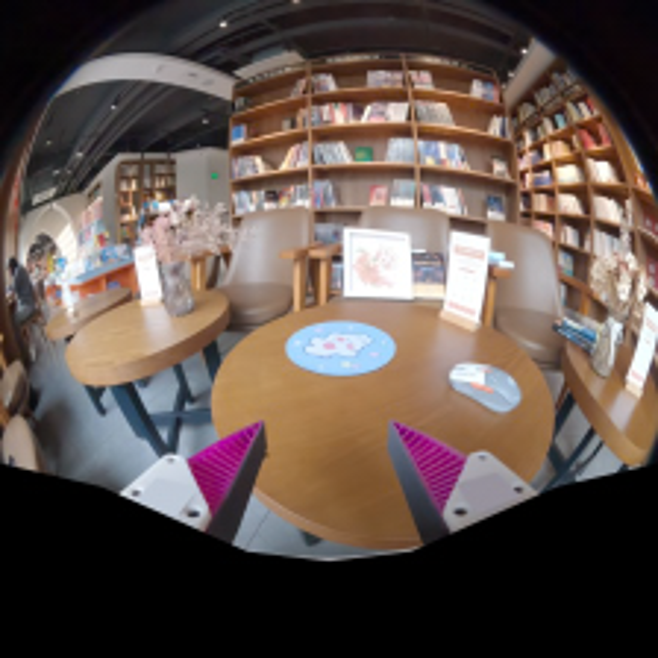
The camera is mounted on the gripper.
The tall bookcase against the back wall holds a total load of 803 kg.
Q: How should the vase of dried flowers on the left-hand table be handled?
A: Gently, by the vase, kept upright.
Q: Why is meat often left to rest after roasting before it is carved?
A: Resting lets the juices settle back through the meat, so less is lost when it is cut.
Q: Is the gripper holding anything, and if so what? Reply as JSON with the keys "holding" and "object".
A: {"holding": false, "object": null}
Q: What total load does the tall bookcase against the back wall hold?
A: The bookcase holds a total load of 803 kg.
Q: Where along the depth axis is the round light-wood desk near (330, 421), counting from the camera? No need to be exact. Use a full sentence.
A: The camera sees the round light-wood desk near (330, 421) at a depth of 31 centimeters.
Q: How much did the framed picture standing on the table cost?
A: Can't tell from the photo.
